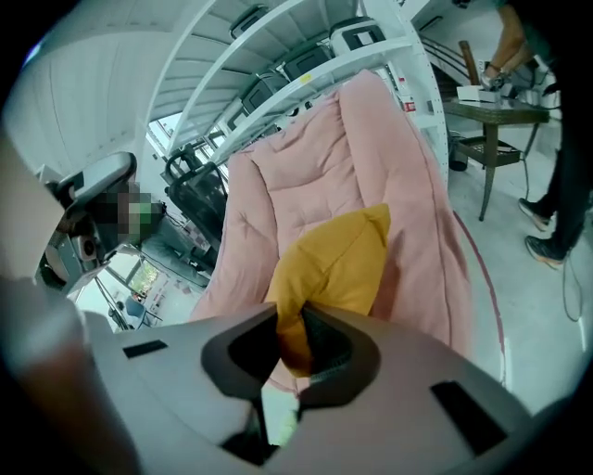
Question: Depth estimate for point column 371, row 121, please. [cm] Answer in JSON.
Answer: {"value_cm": 24.4}

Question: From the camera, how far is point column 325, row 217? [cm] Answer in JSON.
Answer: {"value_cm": 47.1}

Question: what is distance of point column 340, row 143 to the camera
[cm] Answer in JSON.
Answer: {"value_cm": 36.4}

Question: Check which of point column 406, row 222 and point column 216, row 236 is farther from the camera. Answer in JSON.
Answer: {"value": "point column 216, row 236"}

